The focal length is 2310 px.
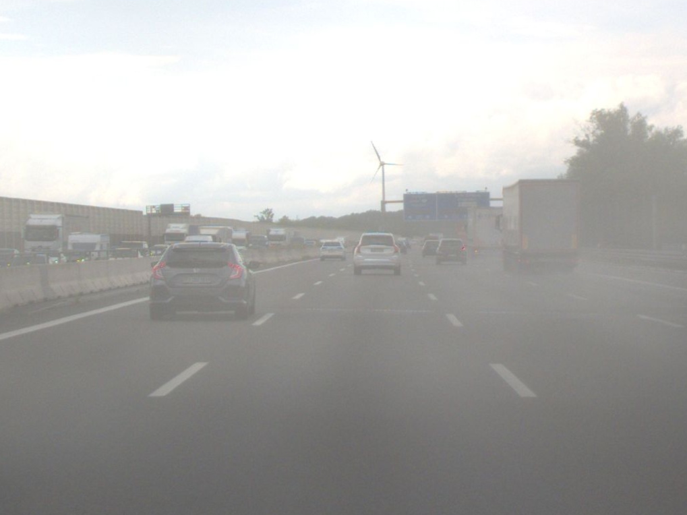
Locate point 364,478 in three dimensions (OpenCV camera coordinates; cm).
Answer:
(14, 143, 1502)

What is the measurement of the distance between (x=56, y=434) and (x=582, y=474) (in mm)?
4936

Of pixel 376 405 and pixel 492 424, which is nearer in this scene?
pixel 492 424

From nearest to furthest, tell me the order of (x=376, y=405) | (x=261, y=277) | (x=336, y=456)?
(x=336, y=456) → (x=376, y=405) → (x=261, y=277)

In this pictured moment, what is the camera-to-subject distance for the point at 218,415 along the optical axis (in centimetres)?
1997

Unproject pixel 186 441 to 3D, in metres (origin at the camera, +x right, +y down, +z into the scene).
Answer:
(-1.19, 1.39, 17.59)

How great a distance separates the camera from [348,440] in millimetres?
17681

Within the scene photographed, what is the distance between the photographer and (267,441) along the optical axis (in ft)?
58.1

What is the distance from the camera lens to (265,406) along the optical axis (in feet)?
69.1

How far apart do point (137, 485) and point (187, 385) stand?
9424 mm

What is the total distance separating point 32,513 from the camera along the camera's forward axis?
12955mm

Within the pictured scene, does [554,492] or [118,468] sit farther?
[118,468]

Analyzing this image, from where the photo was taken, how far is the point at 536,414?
2013cm

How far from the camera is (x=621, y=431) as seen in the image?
18.3 meters

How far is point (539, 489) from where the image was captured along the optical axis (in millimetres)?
14206

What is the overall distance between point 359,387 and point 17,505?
1084 centimetres

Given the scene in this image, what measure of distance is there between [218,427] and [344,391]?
433 centimetres

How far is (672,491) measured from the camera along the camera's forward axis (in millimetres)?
14119

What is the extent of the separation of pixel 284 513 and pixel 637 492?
238 centimetres

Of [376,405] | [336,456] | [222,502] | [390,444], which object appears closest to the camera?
[222,502]

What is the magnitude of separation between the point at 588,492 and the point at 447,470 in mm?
1725

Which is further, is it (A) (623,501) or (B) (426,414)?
(B) (426,414)

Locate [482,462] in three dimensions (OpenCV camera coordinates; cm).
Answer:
(98, 143, 1626)
